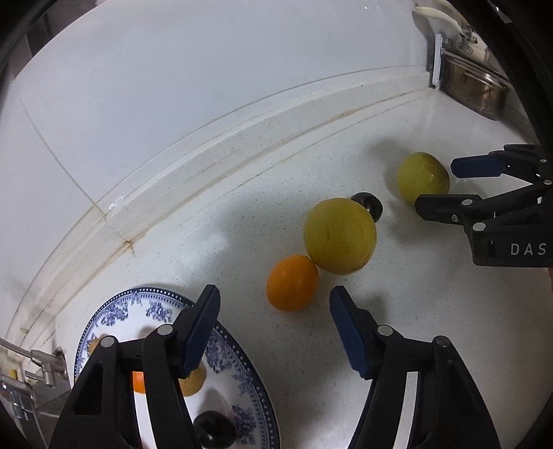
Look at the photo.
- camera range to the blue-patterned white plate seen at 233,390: 104 mm
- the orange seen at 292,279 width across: 30 mm
